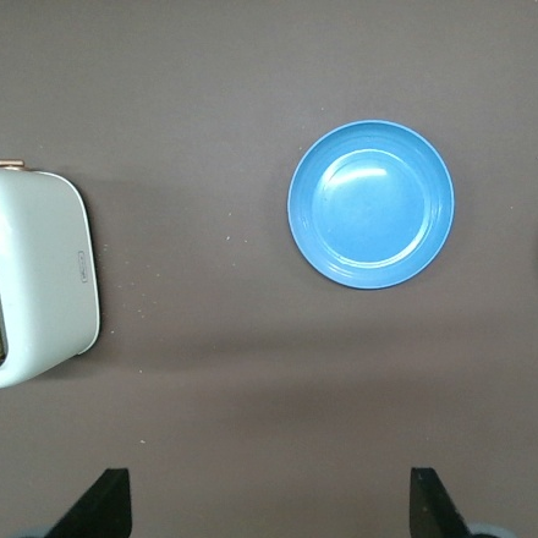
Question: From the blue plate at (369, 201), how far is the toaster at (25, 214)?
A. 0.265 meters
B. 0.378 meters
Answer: B. 0.378 meters

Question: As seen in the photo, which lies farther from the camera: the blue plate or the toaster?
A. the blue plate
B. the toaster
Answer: A. the blue plate

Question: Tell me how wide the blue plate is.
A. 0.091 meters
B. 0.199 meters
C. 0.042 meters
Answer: B. 0.199 meters

